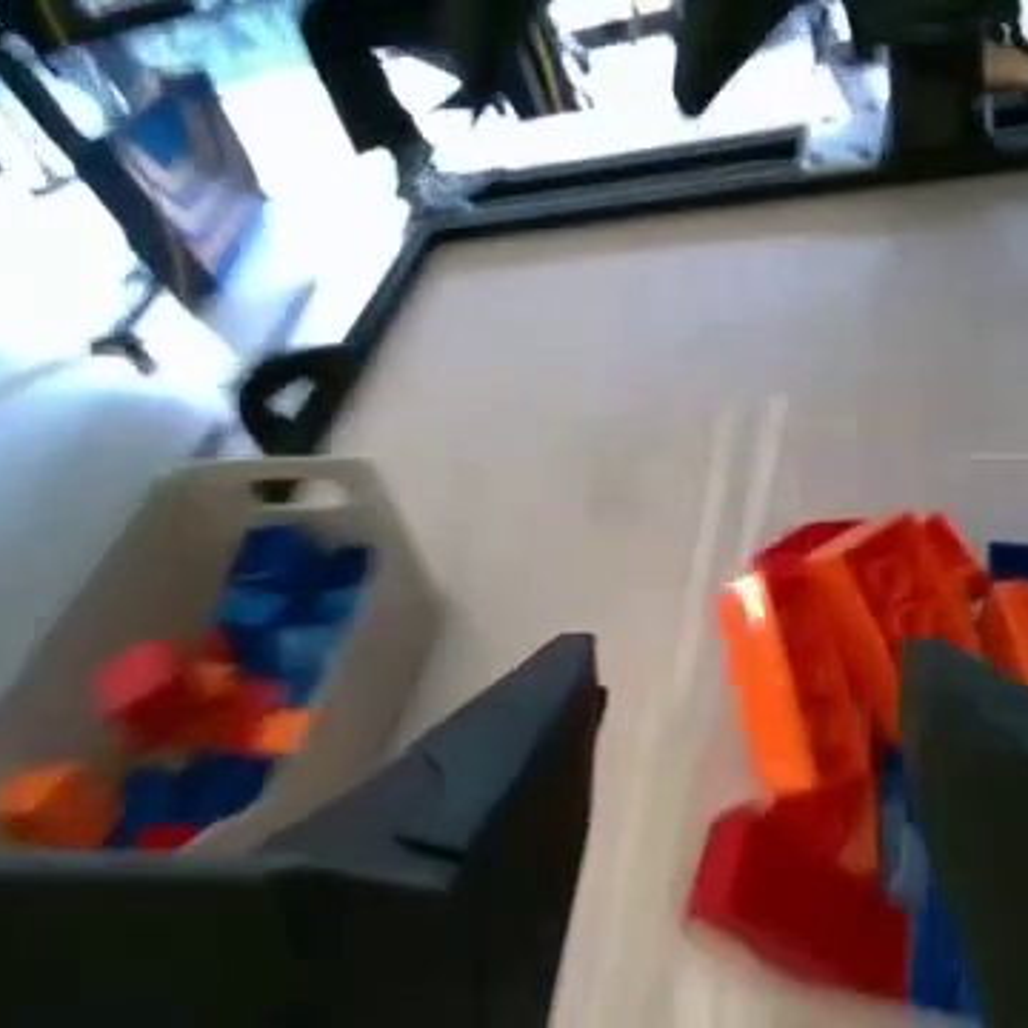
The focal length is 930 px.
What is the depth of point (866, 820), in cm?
26.5
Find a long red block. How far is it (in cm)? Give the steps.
Location: (809, 915)
Endpoints: (704, 852), (903, 969)
Span in the image = sqrt((903 - 704)**2 + (969 - 852)**2) = 231 px
True span ~ 6.3 cm
Depth = focal length * true span / span in the image = 930 * 6.3 / 231 = 25.4 cm
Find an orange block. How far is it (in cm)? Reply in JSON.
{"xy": [898, 601], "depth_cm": 28.9}
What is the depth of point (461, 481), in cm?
51.1
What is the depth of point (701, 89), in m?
0.228
